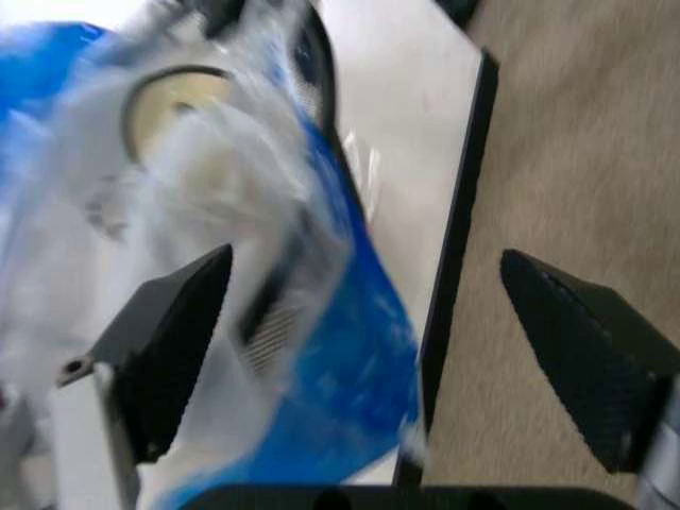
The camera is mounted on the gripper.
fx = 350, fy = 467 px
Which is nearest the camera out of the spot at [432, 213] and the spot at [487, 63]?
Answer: The spot at [432, 213]
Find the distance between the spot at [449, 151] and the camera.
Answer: 66.7 cm
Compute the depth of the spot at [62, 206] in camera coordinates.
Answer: 22.1 cm
